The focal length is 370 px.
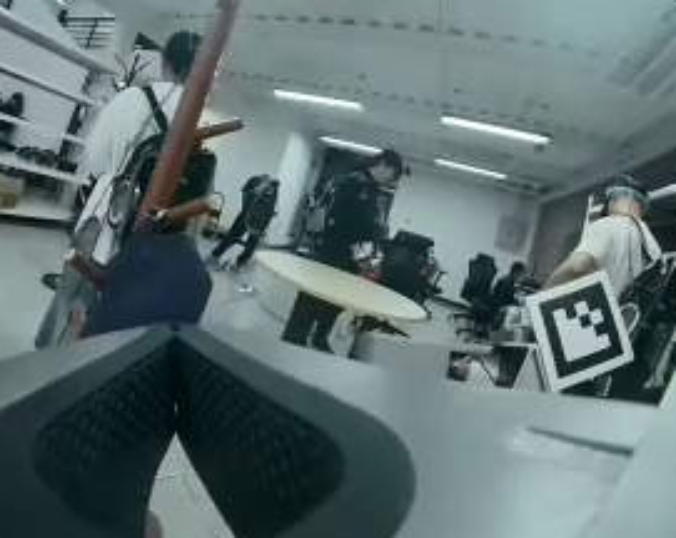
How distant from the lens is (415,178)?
634.1cm

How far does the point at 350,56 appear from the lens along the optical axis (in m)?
4.002

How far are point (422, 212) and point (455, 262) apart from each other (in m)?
0.956

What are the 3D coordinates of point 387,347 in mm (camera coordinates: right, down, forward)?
(38, 59, 314)

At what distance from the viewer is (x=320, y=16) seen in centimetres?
316.6

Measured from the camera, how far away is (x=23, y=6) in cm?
460.8

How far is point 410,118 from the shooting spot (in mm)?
5109

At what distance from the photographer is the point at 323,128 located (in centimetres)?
524.2

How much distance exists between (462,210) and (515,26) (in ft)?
12.378

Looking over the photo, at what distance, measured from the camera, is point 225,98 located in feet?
14.657

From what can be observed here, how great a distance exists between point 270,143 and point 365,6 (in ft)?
7.906

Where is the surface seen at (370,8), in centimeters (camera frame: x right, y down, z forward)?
(44.6, -217.5, 290.0)

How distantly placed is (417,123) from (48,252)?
15.582 feet

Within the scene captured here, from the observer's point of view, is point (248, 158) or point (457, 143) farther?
point (457, 143)

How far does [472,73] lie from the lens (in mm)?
3833

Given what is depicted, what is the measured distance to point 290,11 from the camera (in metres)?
3.144

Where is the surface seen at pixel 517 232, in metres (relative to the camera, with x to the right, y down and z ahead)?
(2.880, -0.452, 6.402)

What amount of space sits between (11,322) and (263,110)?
4.122 m

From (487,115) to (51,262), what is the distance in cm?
532.6

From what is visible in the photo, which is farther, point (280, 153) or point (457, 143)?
point (457, 143)
